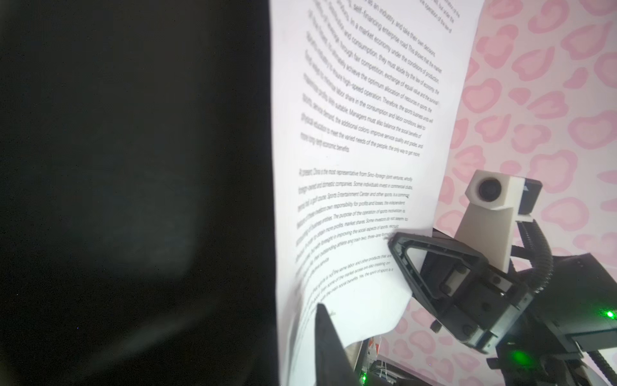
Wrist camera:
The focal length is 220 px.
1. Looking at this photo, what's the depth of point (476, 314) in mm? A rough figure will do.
184 millimeters
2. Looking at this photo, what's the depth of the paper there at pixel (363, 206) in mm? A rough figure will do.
141 millimeters
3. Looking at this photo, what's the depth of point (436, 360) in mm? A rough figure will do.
663 millimeters
